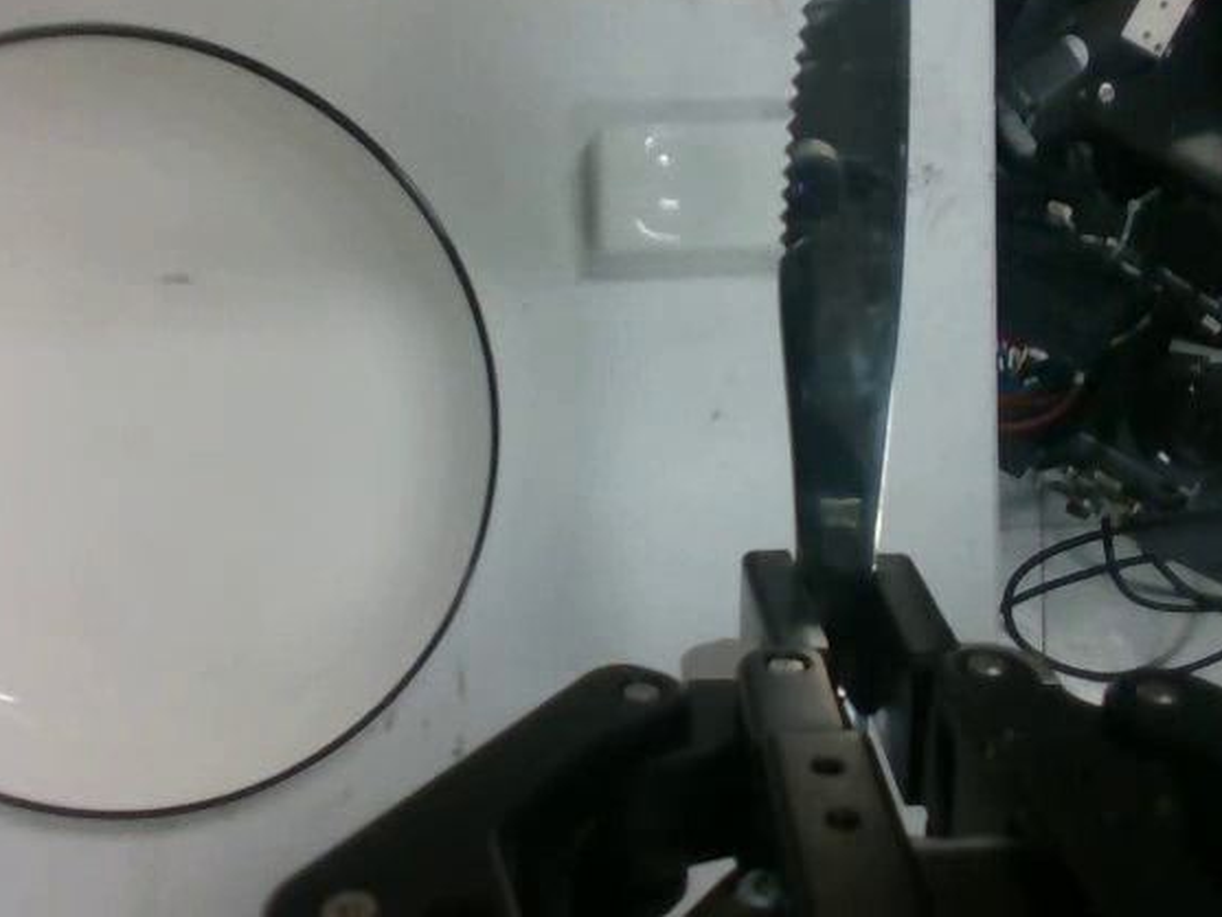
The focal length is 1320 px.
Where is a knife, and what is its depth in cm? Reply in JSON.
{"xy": [850, 240], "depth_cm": 17.0}
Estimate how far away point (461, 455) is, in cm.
31.9
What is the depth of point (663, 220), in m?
0.31
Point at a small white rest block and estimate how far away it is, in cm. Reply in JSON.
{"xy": [676, 194], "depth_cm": 31.2}
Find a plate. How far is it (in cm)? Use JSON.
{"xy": [152, 413], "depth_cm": 31.9}
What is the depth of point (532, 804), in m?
0.11
